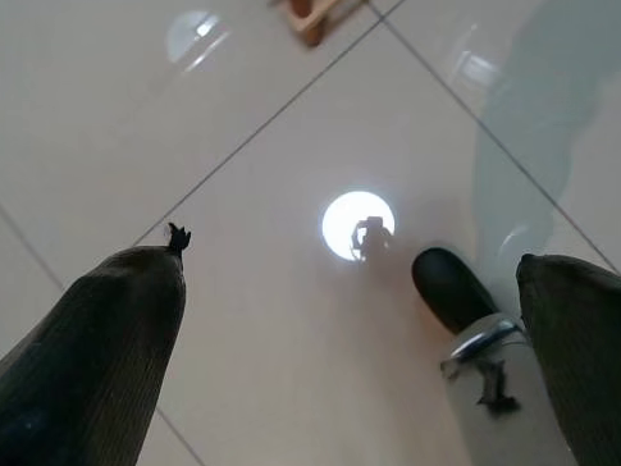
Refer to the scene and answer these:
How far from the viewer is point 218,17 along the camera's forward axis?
2.398 feet

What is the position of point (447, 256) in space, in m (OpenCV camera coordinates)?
(0.167, 0.029, 0.637)

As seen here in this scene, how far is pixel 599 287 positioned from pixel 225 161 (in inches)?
26.97

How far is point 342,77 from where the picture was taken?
0.703m

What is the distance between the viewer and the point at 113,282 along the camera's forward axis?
7.6 centimetres

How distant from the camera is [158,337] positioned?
86 mm

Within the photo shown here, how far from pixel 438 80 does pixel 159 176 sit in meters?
0.415

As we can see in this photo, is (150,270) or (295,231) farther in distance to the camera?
(295,231)

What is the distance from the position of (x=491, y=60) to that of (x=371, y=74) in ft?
0.510

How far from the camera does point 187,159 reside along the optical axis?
29.42 inches

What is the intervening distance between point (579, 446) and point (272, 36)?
2.331 feet

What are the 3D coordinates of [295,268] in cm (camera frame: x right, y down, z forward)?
(-2.1, 4.9, 72.3)

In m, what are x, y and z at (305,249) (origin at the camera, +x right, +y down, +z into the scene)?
(-0.007, 0.022, 0.721)

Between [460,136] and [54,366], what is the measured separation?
2.216 feet

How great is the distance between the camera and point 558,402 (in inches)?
3.45

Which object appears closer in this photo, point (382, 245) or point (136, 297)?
point (136, 297)

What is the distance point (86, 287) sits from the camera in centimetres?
7.5

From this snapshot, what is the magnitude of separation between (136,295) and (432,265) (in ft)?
1.896

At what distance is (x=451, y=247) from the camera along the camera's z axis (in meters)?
0.688

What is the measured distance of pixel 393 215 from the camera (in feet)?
2.300

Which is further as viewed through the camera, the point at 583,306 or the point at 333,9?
the point at 333,9
